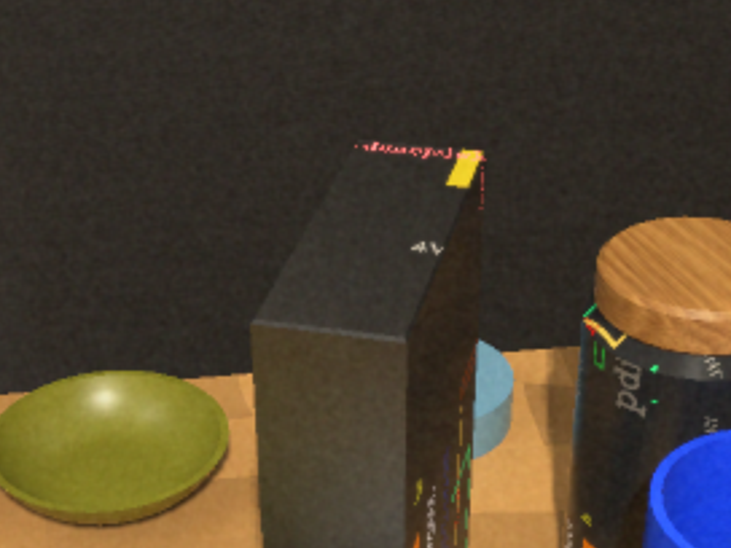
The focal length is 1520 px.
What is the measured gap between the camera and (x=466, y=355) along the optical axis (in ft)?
1.321

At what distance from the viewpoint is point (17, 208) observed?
904 millimetres

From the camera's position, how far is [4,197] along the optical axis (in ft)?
2.950

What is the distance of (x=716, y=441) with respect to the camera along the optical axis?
16.76 inches

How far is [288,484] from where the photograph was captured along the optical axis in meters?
0.340

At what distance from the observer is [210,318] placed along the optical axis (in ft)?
3.150

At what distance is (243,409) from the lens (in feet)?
1.979

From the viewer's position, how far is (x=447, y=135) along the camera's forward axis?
924 millimetres
